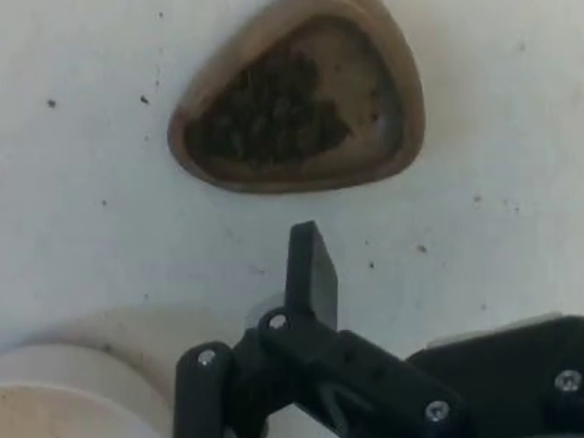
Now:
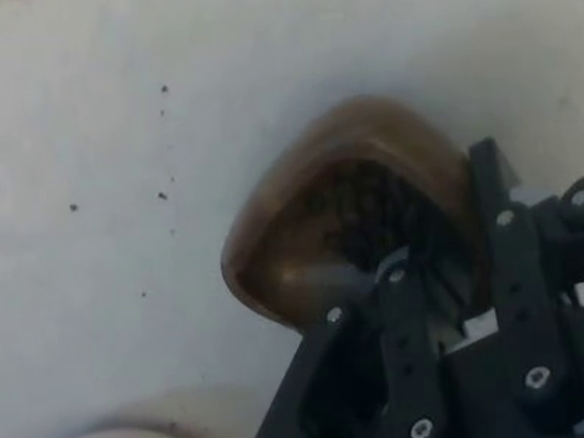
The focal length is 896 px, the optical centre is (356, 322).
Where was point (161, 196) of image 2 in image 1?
[143, 100]
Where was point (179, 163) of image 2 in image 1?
[166, 70]
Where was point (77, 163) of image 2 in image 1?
[64, 60]
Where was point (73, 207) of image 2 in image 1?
[50, 103]
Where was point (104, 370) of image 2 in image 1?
[47, 283]
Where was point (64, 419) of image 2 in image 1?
out of view
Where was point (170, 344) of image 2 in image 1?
[121, 258]
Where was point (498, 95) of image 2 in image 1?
[467, 35]
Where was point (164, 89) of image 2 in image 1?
out of view
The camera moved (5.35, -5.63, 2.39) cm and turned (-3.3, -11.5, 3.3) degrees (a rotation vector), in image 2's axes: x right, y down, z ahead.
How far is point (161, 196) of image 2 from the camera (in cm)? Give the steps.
Same point in image 1: (143, 100)
Lens distortion: small
With the camera's turn undone = (143, 100) rotated by (3.3, 11.5, -3.3) degrees = (311, 59)
Parallax in x = 311 − 161 = 150 px
Pixels from centre = 311 − 356 = -45 px
Depth = (focal length × move right − pixels from centre × move ahead) ÷ parallax = (896 × 5.35 − (-45) × 2.39) ÷ 150 = (4793.6 − (-107.55)) ÷ 150 = 4901.15 ÷ 150 = 32.7 cm
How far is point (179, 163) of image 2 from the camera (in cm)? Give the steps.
Same point in image 1: (166, 70)
Lens distortion: small
With the camera's turn undone = (166, 70) rotated by (3.3, 11.5, -3.3) degrees = (331, 26)
Parallax in x = 331 − 179 = 152 px
Pixels from centre = 331 − 356 = -25 px
Depth = (focal length × move right − pixels from centre × move ahead) ÷ parallax = (896 × 5.35 − (-25) × 2.39) ÷ 152 = (4793.6 − (-59.75)) ÷ 152 = 4853.35 ÷ 152 = 31.9 cm
